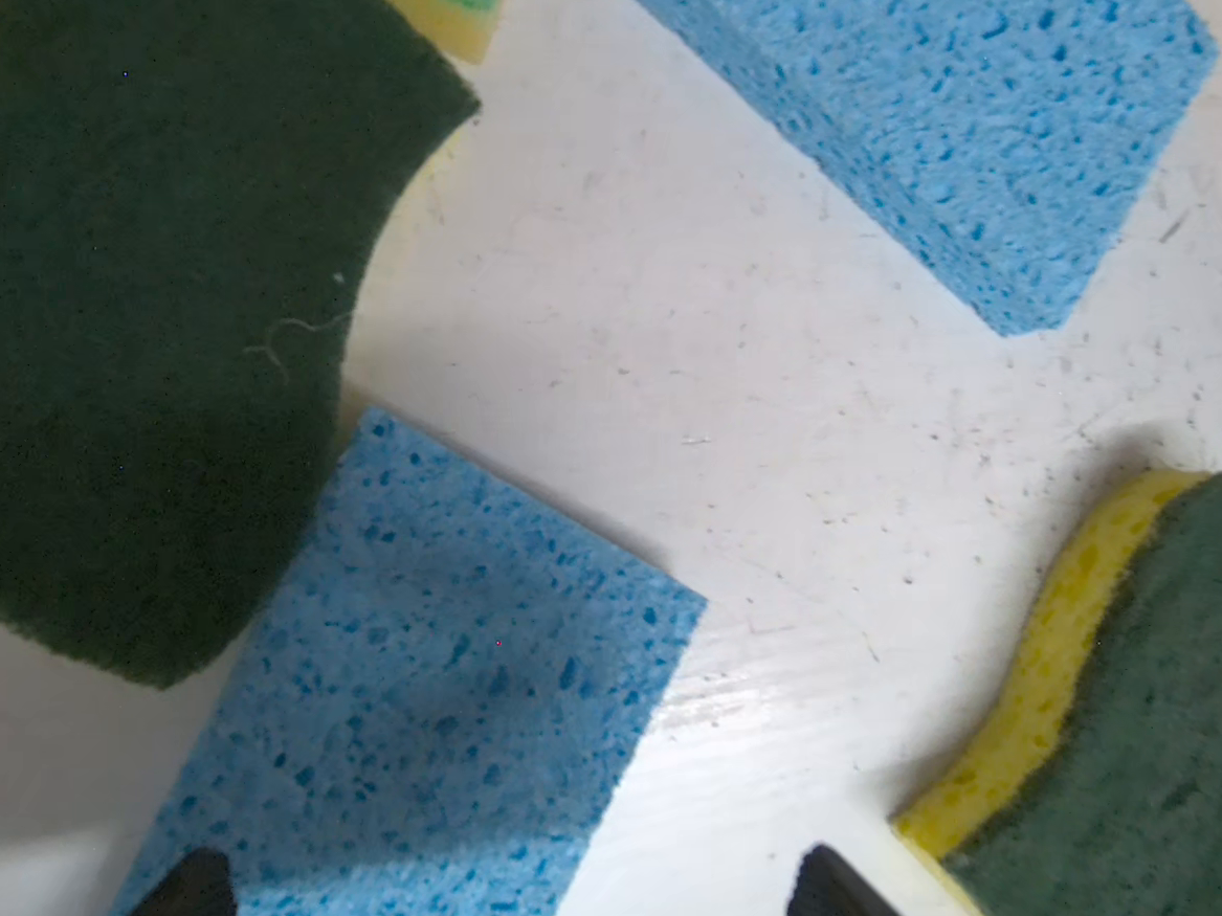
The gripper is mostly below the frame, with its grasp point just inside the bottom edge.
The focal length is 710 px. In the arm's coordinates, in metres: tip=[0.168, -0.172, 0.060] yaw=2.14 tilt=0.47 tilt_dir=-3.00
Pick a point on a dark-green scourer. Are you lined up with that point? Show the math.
Dark-green scourer: pixel (66, 454)
Where the gripper would land: (456, 759)
Error right in the picture ≈ -0.062 m
Error up in the picture ≈ 0.054 m
Picture right, in the arm's axes = (cos(yaw), sin(yaw)) = (cos(2.14), sin(2.14)) = (-0.539, 0.842)
Picture up, in the arm's axes = (-sin(yaw), cos(yaw)) = (-0.842, -0.539)
Move = error right × picture right + error up × picture up = -0.062 × (-0.539, 0.842) + 0.054 × (-0.842, -0.539) = (-0.012, -0.081) m
Target = tip + move = (0.168, -0.172) + (-0.012, -0.081) = (0.156, -0.253) m
Distance to move = √((-0.012)² + (-0.081)²) = 0.082 m
Lined up (within 0.02 m)? 0.082 ≥ 0.02, so no
